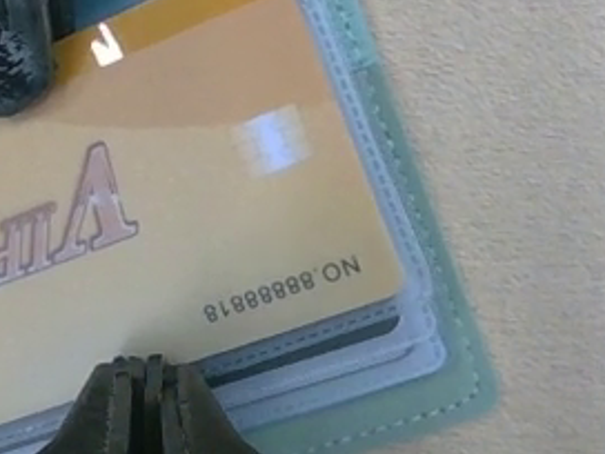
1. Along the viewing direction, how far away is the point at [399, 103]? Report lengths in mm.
Approx. 155mm
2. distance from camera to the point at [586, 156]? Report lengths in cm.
Approx. 16cm
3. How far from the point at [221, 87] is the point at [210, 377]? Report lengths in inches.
Approx. 2in
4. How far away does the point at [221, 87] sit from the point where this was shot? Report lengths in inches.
Approx. 6in
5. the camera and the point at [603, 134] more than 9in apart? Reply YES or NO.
NO
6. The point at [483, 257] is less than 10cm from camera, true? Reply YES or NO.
NO
